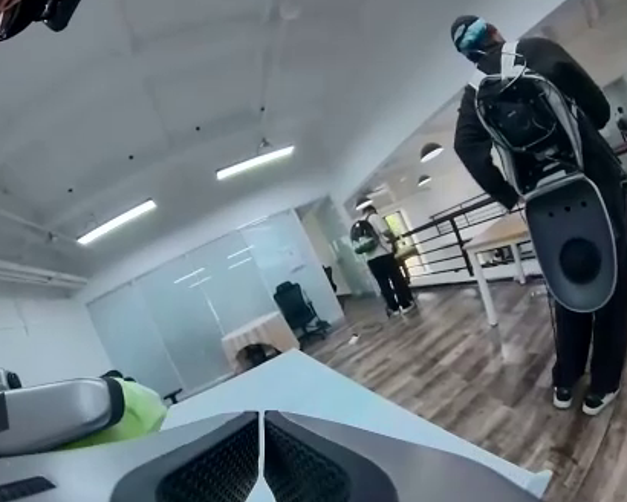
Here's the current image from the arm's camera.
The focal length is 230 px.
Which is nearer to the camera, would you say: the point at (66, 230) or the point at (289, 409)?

The point at (289, 409).

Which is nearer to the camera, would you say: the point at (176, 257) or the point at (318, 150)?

The point at (176, 257).

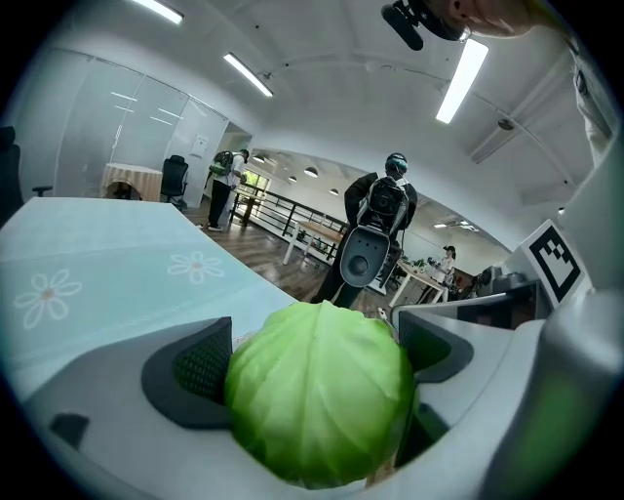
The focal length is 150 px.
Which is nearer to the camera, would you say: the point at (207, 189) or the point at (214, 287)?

The point at (214, 287).

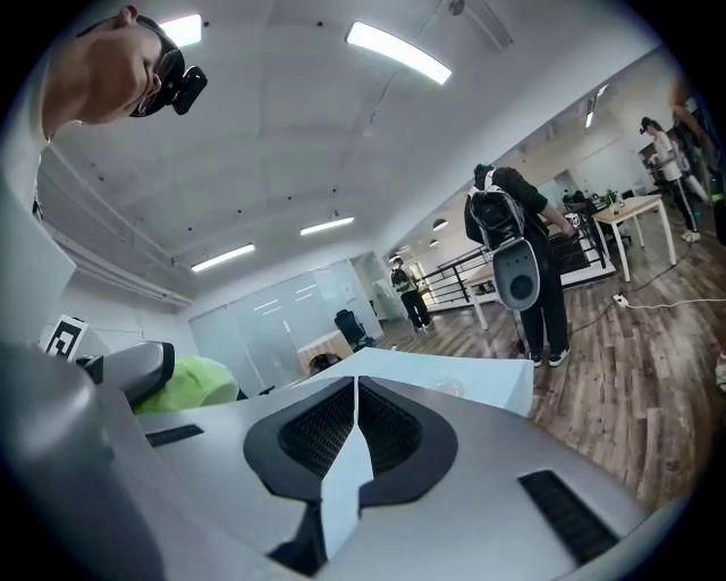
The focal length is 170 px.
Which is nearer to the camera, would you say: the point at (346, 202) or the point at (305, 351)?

The point at (305, 351).

